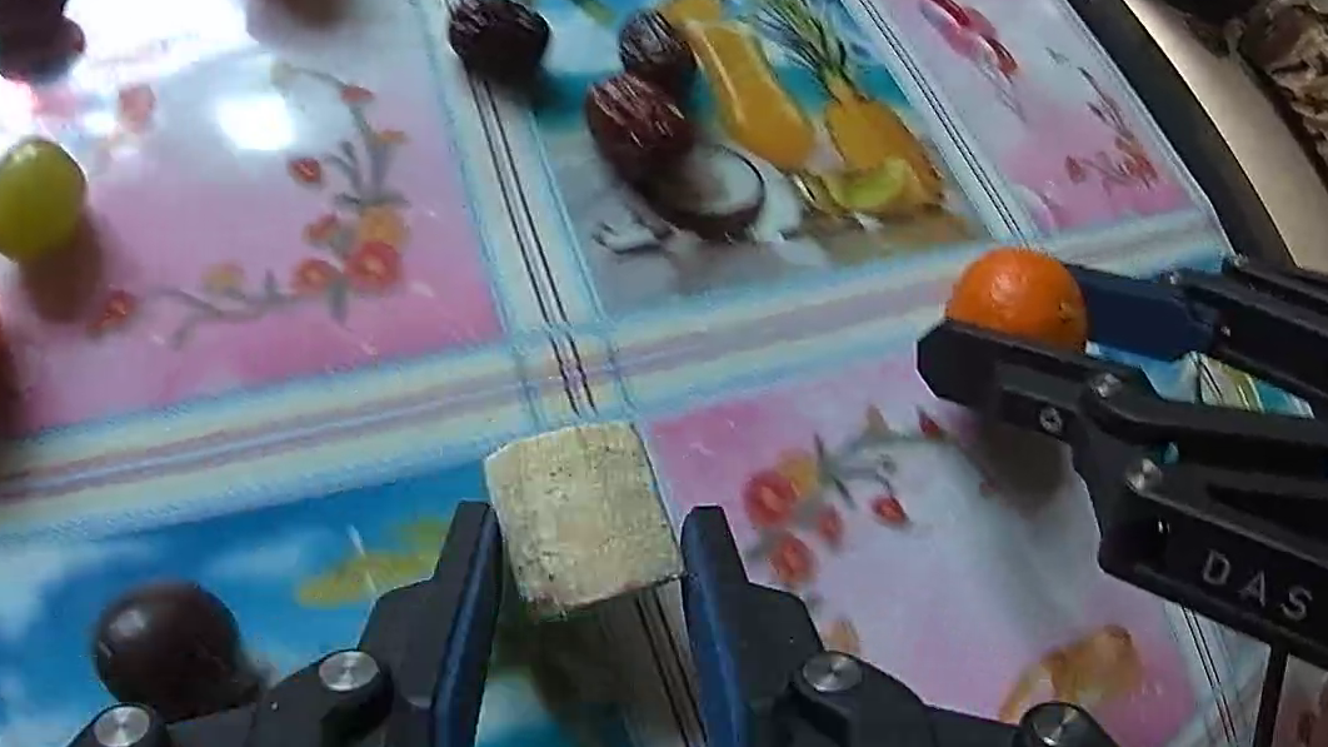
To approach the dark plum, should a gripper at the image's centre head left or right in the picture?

left

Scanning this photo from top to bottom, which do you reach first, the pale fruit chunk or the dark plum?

the pale fruit chunk

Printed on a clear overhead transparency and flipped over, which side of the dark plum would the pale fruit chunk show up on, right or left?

left

